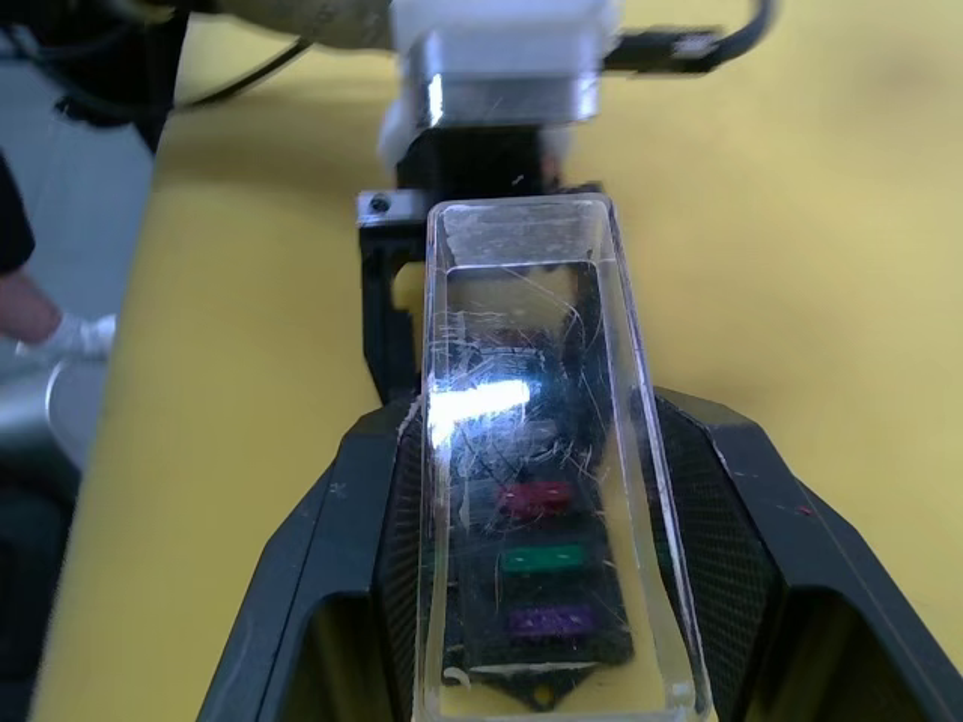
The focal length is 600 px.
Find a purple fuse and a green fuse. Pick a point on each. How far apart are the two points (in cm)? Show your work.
Purple fuse: pixel (536, 623), depth ≈ 8.4 cm
Green fuse: pixel (522, 560), depth ≈ 8.7 cm
Offset across the image ≈ 0.8 cm
Depth offset = 8.7 − 8.4 = 0.3 cm
Distance = √(offset across the image² + depth offset²) = √(0.8² + 0.3²) = 0.9 cm
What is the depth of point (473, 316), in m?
0.11
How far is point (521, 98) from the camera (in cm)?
12.1
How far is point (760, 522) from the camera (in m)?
0.06
